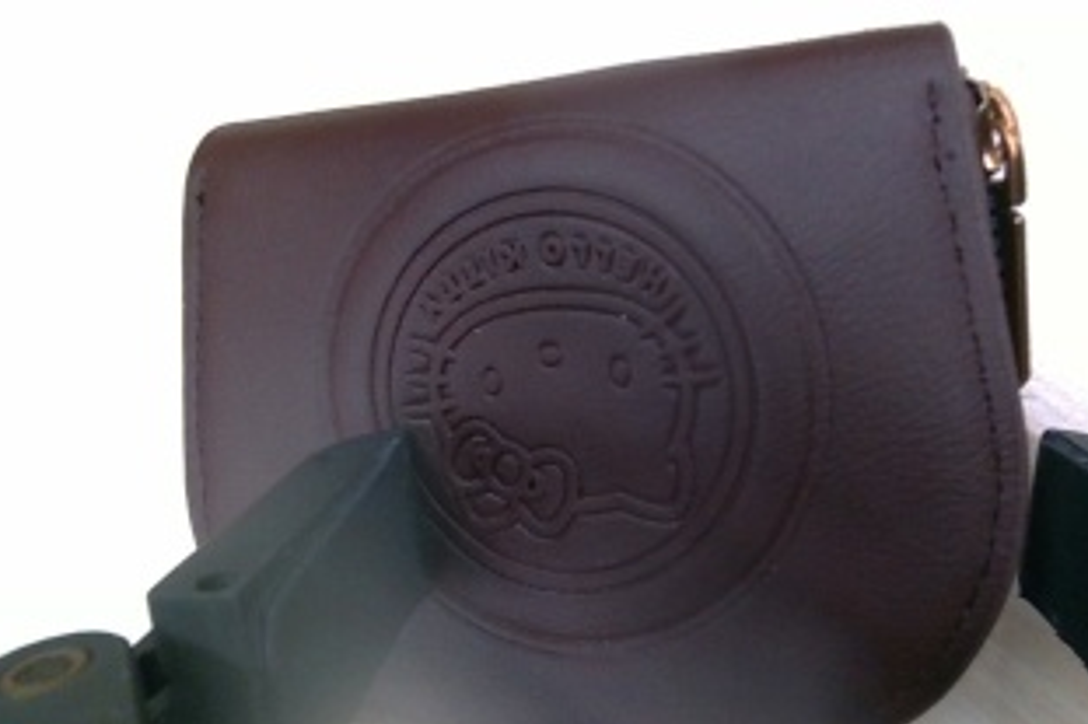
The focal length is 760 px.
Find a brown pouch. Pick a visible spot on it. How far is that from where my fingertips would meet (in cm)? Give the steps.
Where the fingertips would meet: pixel (713, 463), depth ≈ 11.2 cm
Brown pouch: pixel (631, 274), depth ≈ 8.8 cm
Ahead = object depth - fingertip depth = 8.8 - 11.2 = -2.4 cm
Right of the fingertips ≈ -1.1 cm
Down from the fingertips ≈ -2.3 cm
Straight-line distance = √(ahead² + right² + down²) = √((-2.4)² + (-1.1)² + (-2.3)²) = 3.5 cm
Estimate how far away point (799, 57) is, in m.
0.084
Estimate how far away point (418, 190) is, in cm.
9.3
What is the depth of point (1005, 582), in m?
0.086
